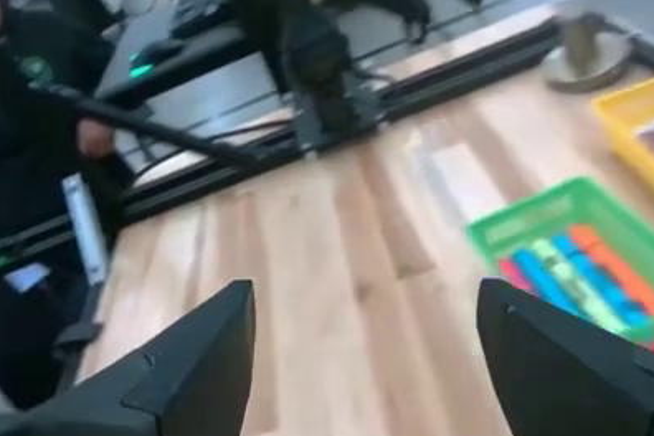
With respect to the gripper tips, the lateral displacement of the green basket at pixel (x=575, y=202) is twenty-one centimetres to the right.
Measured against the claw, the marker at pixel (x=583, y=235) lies right.
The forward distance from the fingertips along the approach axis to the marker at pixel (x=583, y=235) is thirty-two centimetres.
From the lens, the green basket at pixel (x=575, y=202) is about forty-six centimetres away.
